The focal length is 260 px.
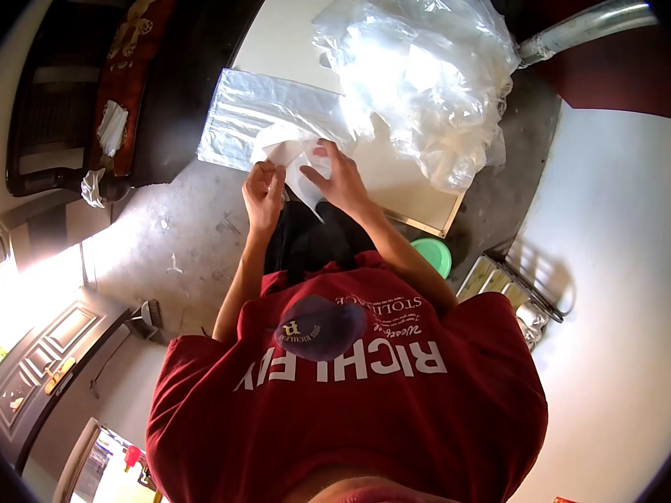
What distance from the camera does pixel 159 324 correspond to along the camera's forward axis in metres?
1.500

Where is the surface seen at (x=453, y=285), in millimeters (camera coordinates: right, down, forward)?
(738, 217, 1477)

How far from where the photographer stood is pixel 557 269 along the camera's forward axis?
95.7 centimetres

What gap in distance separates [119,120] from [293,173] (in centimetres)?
93.0

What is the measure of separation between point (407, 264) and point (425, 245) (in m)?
1.084

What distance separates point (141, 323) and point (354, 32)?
2.122 metres

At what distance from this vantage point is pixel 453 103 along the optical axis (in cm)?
49.0

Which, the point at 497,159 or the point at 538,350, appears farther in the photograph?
the point at 538,350

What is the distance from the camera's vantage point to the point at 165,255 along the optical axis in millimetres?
1363

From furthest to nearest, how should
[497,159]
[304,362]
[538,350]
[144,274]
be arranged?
[144,274], [538,350], [497,159], [304,362]

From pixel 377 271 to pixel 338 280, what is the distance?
0.066m

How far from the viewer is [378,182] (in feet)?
2.330

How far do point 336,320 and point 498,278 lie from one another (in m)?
1.342

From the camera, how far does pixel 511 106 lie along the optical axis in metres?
1.040

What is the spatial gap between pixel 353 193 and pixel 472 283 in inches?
52.61

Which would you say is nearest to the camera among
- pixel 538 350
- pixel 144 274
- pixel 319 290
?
pixel 319 290

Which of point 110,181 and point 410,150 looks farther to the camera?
point 110,181

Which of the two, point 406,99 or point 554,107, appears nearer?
point 406,99

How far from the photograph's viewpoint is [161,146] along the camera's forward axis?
0.993 m

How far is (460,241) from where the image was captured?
143.0 centimetres

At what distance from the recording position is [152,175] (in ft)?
3.392

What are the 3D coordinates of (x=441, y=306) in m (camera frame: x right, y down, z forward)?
(0.172, 0.090, 0.388)

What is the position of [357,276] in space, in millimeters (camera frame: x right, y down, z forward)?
(33, 37, 383)
